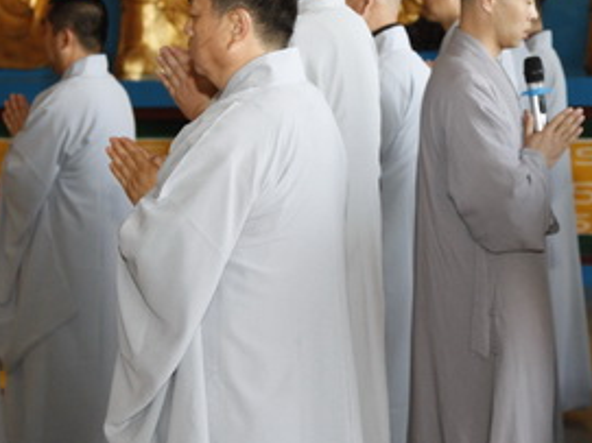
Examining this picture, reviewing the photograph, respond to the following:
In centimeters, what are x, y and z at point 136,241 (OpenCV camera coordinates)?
(-27, 3, 248)

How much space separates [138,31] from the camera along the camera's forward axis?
8.64m

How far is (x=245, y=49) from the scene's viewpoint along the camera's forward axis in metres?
2.63

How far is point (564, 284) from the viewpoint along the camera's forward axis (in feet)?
16.6

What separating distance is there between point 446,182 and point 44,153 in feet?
5.33

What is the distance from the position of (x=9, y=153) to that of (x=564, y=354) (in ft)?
6.68

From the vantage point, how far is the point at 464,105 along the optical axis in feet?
10.9

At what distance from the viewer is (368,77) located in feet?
11.3

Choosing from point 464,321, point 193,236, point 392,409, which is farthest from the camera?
point 392,409

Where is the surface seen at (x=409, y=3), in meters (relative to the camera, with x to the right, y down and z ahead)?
(0.63, -1.22, 7.99)

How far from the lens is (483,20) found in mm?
3380

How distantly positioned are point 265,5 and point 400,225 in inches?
64.0

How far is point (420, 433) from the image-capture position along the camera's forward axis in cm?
348

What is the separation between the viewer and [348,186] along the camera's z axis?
3.00m

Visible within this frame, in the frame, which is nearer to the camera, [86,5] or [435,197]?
[435,197]

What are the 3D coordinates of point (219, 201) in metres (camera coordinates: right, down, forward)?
(-0.13, -0.03, 2.46)

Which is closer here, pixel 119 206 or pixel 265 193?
pixel 265 193

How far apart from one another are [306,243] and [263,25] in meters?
0.41

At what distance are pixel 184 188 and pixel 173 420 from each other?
1.31 ft

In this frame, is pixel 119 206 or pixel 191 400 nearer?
pixel 191 400

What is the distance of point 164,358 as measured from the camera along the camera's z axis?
8.08 feet

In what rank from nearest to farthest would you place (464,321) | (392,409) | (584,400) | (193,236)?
(193,236) < (464,321) < (392,409) < (584,400)

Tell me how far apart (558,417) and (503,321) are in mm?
1373
